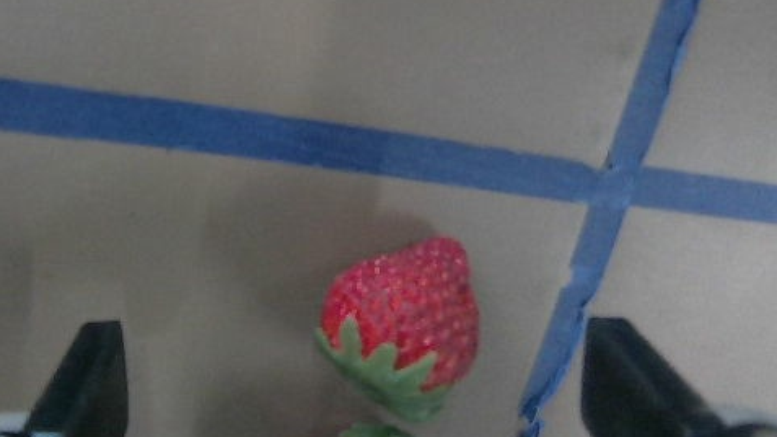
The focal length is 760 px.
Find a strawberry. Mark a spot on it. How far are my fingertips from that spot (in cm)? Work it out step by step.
Where the fingertips would meet: pixel (351, 343), depth ≈ 15.9 cm
Strawberry: pixel (398, 331), depth ≈ 14.0 cm
Ahead = object depth − fingertip depth = 14.0 − 15.9 = -1.9 cm
Right of the fingertips ≈ 0.7 cm
Down from the fingertips ≈ -0.7 cm
Total distance = √(ahead² + right² + down²) = √((-1.9)² + 0.7² + (-0.7)²) = 2.1 cm
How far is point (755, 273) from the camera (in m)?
0.19
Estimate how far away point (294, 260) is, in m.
0.16
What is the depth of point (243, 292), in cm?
16.0
